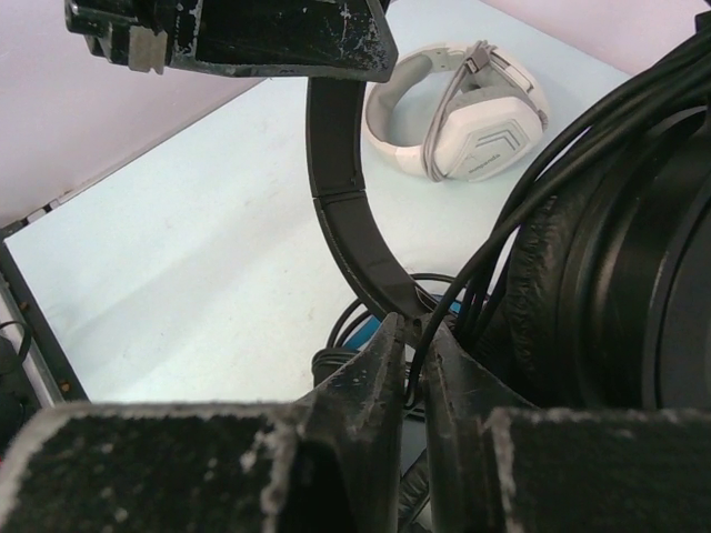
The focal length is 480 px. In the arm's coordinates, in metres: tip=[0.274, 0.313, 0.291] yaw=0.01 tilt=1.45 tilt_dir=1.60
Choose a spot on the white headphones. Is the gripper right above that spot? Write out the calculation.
White headphones: pixel (490, 121)
Going straight down, the gripper lands at: (448, 476)
Error right in the image ≈ 0.055 m
Error up in the image ≈ 0.300 m
Image right, in the arm's axes = (cos(yaw), sin(yaw)) = (cos(0.01), sin(0.01)) = (1.000, 0.010)
Image up, in the arm's axes = (-sin(yaw), cos(yaw)) = (-0.010, 1.000)
Move = error right × image right + error up × image up = 0.055 × (1.000, 0.010) + 0.300 × (-0.010, 1.000) = (0.052, 0.301) m
New position = tip + move = (0.274, 0.313) + (0.052, 0.301) = (0.326, 0.614) m
Length of the move = √(0.052² + 0.301²) = 0.305 m
Lined up (within 0.02 m)? 0.305 ≥ 0.02, so no
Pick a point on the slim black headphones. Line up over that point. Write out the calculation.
Slim black headphones: pixel (682, 294)
Going straight down, the gripper lands at: (448, 476)
Error right in the image ≈ 0.067 m
Error up in the image ≈ -0.011 m (measured parallel to the ground, though from here the point appears above the landing spot)
Image right, in the arm's axes = (cos(yaw), sin(yaw)) = (cos(0.01), sin(0.01)) = (1.000, 0.010)
Image up, in the arm's axes = (-sin(yaw), cos(yaw)) = (-0.010, 1.000)
Move = error right × image right + error up × image up = 0.067 × (1.000, 0.010) + (-0.011) × (-0.010, 1.000) = (0.067, -0.010) m
New position = tip + move = (0.274, 0.313) + (0.067, -0.010) = (0.341, 0.303) m
Length of the move = √(0.067² + (-0.010)²) = 0.068 m
Lined up to begin with (within 0.02 m)? 0.068 ≥ 0.02, so no
